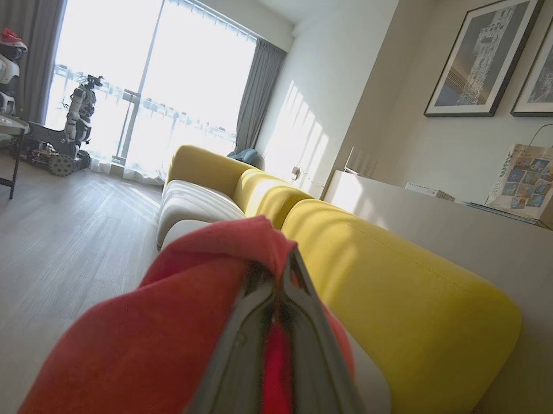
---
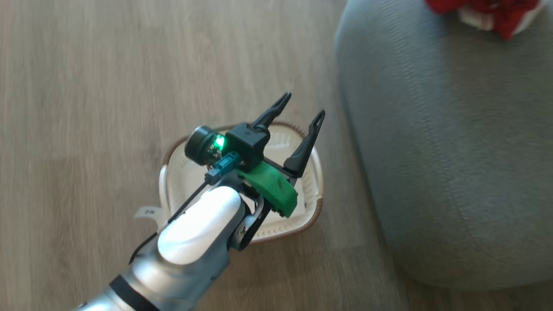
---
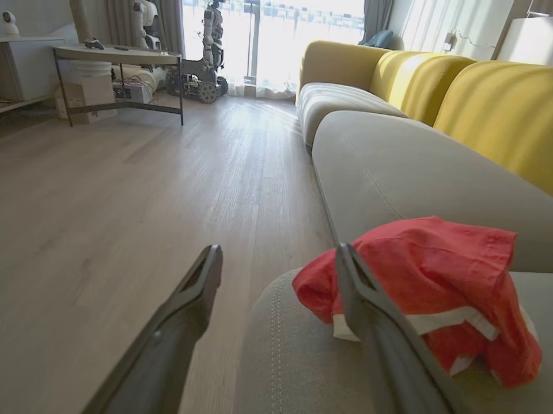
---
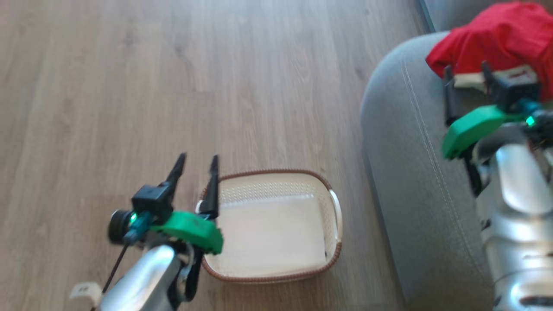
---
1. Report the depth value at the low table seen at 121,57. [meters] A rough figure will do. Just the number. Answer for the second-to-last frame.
1.8
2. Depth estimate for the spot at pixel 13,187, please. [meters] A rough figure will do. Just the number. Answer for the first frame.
1.8
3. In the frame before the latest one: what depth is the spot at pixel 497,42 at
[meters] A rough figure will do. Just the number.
1.6
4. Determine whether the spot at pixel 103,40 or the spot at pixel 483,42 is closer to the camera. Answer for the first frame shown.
spot at pixel 483,42
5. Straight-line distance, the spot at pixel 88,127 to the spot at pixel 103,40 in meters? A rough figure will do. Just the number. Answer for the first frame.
1.1
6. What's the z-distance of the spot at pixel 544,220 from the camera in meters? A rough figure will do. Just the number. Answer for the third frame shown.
0.6
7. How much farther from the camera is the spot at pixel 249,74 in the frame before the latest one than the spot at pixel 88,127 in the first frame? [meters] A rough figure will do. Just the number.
0.8
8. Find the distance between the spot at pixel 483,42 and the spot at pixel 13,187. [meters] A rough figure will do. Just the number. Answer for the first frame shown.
3.0
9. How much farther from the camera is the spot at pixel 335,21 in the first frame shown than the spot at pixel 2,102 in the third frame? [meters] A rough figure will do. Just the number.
1.2
